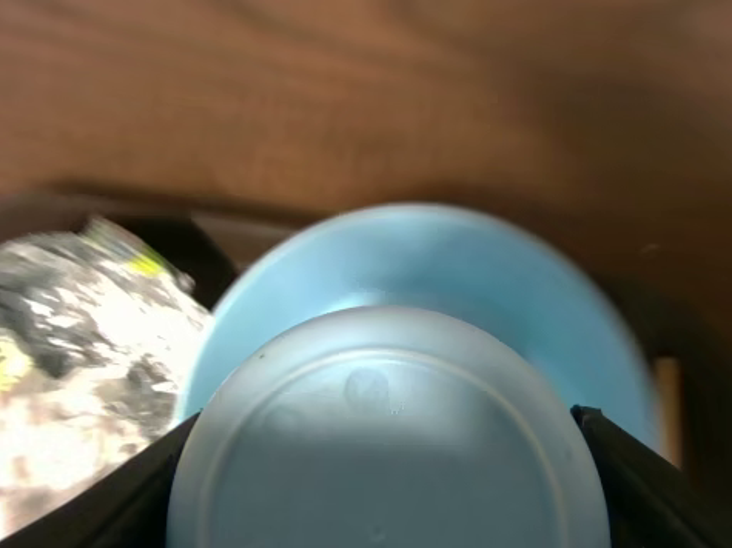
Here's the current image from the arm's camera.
[INFO] point [91, 165] distance from lens: 8 inches
[INFO] point [686, 357] depth estimate: 7 inches
[INFO] camera range to point [541, 287]: 5 inches
